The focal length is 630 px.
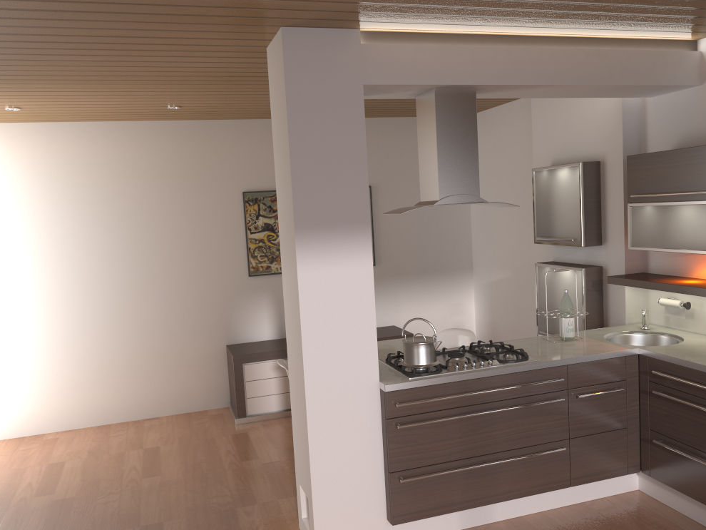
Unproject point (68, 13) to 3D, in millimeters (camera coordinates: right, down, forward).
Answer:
(-1195, -1058, 2655)

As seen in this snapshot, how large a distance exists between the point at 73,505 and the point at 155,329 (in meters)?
1.94

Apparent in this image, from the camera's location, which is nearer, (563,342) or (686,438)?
(686,438)

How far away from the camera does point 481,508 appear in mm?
3554

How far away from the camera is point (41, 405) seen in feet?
18.1

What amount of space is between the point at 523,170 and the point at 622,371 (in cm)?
247

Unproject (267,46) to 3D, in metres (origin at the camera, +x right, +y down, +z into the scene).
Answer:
(-0.45, -1.16, 3.36)

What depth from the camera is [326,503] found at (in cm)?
327

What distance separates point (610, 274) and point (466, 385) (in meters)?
1.75

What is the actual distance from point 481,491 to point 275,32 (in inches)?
104

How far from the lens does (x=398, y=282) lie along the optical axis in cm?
648

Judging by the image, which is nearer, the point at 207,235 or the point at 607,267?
the point at 607,267

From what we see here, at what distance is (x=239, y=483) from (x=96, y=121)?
3.34 meters

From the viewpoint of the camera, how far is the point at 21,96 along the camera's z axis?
14.0 feet

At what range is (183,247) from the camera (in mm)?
5809

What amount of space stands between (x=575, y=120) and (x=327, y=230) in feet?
8.29

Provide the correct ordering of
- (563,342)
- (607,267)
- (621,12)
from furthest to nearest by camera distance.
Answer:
1. (607,267)
2. (563,342)
3. (621,12)

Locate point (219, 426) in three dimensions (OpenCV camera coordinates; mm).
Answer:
(-1164, 1403, 5490)

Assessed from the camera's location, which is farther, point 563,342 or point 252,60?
point 563,342

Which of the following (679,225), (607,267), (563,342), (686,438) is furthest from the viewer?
(607,267)

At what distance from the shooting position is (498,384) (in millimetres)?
3443

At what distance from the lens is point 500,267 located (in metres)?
6.19

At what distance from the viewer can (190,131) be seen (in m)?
5.75
